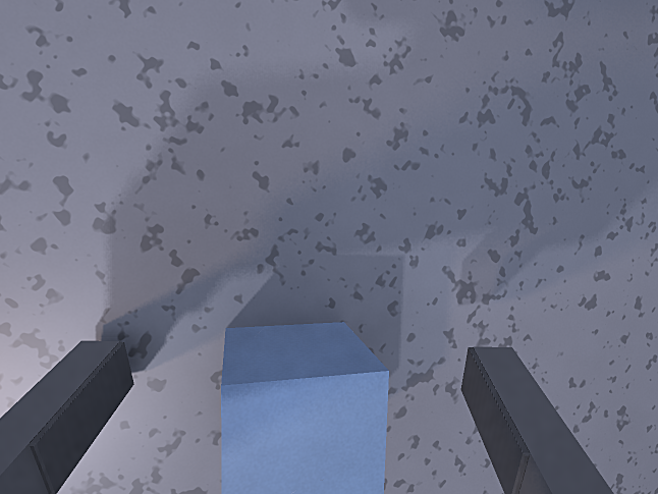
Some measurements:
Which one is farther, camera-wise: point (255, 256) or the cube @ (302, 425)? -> point (255, 256)
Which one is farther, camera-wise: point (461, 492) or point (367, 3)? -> point (461, 492)
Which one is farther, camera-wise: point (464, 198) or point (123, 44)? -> point (464, 198)
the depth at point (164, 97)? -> 9.9 cm
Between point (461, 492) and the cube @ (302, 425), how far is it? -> 9.3 cm
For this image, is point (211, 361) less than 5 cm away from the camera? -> no
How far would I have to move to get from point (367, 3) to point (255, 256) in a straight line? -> 8.0 cm
